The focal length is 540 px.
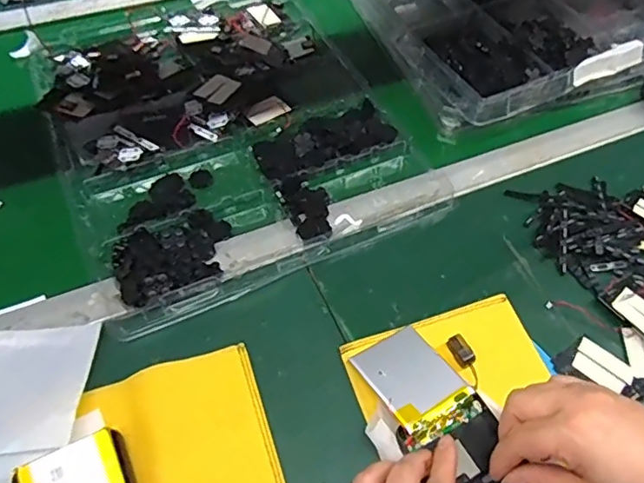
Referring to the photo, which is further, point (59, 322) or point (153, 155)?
point (153, 155)

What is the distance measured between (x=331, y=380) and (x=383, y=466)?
0.089 metres

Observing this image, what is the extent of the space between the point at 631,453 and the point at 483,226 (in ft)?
0.856

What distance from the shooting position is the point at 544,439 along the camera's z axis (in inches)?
12.13

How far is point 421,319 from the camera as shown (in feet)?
1.492

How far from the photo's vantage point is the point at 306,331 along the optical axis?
0.450m

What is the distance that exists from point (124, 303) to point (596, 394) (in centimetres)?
36.2

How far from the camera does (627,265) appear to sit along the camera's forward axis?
475 mm

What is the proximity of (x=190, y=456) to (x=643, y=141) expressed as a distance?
1.816ft

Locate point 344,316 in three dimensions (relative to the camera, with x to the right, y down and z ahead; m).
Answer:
(0.020, 0.064, 0.457)

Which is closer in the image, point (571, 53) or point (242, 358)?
point (242, 358)

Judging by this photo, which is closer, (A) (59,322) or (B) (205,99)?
(A) (59,322)

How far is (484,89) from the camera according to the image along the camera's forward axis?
567mm

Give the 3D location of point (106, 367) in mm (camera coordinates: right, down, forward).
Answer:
(-165, 98, 431)

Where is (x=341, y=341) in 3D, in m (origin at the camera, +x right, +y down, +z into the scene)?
(0.017, 0.083, 0.443)

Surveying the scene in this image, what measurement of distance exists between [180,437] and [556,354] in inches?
11.95

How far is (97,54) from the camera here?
2.095ft

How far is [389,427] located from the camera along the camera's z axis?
0.381m

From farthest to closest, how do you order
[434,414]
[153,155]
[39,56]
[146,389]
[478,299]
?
[39,56]
[153,155]
[478,299]
[146,389]
[434,414]

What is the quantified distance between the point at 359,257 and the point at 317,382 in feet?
0.401

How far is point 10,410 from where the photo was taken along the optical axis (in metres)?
0.413

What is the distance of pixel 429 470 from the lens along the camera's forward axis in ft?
1.135

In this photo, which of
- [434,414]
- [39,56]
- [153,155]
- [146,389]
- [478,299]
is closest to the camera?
[434,414]
